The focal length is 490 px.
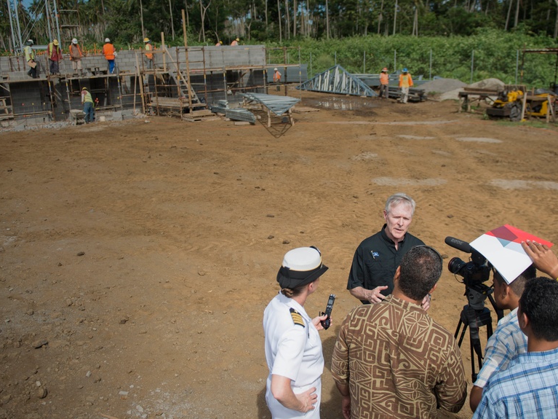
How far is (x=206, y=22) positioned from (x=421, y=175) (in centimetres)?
6571

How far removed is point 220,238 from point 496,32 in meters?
38.9

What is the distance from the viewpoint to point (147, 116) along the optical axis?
78.4 feet

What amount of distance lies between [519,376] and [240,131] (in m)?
17.8

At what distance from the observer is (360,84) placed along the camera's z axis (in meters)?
29.9

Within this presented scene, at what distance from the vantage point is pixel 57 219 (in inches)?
368

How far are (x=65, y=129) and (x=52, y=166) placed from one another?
8.07 metres

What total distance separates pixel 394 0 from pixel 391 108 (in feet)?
175

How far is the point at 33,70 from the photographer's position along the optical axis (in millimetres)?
23571

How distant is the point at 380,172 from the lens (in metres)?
12.5

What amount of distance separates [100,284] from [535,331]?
5772 mm

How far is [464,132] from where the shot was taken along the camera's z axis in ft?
57.9

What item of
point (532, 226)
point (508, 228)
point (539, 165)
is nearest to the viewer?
point (508, 228)

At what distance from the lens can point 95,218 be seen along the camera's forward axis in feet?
31.0

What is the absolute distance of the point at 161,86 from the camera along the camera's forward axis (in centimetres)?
2565

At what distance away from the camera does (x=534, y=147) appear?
48.9ft

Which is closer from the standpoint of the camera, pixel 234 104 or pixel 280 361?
pixel 280 361

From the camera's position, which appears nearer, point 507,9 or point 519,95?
point 519,95

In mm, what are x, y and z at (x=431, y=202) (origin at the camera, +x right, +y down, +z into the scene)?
(3195, -138, 10093)

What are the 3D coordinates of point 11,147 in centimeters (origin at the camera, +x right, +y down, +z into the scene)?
(-908, -210, 1694)

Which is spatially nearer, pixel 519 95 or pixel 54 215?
pixel 54 215

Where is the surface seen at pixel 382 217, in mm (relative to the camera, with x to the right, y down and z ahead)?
(1999, 154, 9368)

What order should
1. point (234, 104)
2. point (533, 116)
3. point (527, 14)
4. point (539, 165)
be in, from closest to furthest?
point (539, 165) → point (533, 116) → point (234, 104) → point (527, 14)
